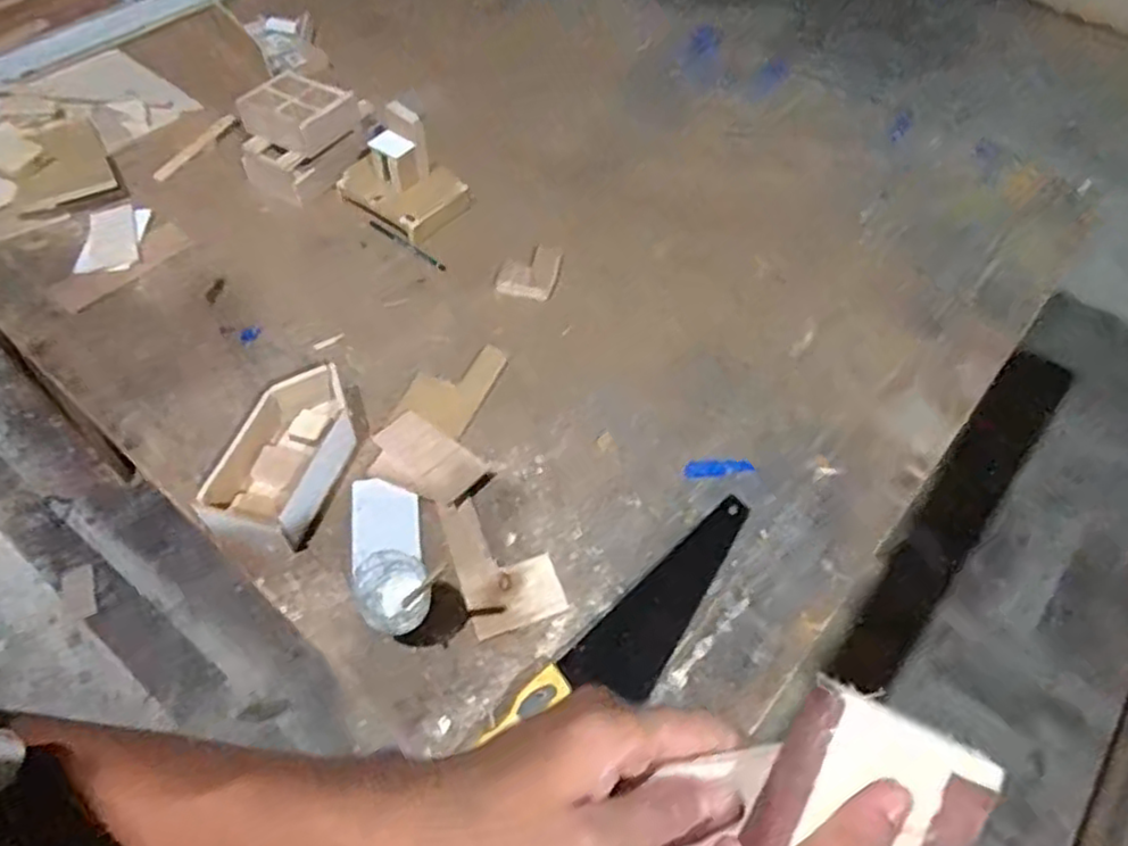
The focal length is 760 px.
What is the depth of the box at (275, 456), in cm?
82.3
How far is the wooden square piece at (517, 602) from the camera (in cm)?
75.2
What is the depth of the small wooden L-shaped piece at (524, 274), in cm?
101.2
